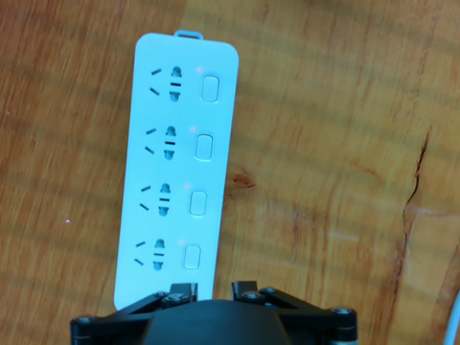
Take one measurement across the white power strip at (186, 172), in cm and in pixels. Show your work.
Actual size ≈ 7.2 cm
Opposite edges: (127, 168), (224, 176)
Size in the image = √((224 − 127)² + (176 − 168)²) = 97 px
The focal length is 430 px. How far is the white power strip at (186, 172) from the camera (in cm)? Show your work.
Distance from the camera = focal length × actual size ÷ size in the image = 430 × 7.2 ÷ 97 = 31.9 cm
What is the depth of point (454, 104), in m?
0.356
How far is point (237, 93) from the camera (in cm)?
34.4
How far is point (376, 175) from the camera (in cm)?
36.0
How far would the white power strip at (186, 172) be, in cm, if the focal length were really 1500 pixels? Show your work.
Distance from the camera = focal length × actual size ÷ size in the image = 1500 × 7.2 ÷ 97 = 111.3 cm
